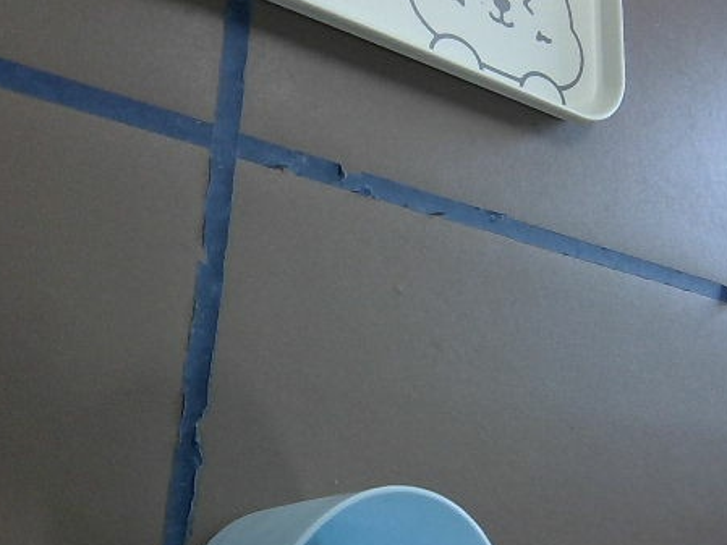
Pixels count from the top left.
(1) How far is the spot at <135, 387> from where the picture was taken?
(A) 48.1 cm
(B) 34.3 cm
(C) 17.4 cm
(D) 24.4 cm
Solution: D
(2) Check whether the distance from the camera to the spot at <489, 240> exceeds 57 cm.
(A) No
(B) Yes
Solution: A
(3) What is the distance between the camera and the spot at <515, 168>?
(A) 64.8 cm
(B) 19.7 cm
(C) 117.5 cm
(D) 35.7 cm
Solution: D
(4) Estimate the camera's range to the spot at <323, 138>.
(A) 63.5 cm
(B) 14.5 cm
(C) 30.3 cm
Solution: C
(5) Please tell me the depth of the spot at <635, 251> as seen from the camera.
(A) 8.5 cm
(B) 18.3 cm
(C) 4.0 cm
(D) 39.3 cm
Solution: D
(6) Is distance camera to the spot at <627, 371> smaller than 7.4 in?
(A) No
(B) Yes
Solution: A
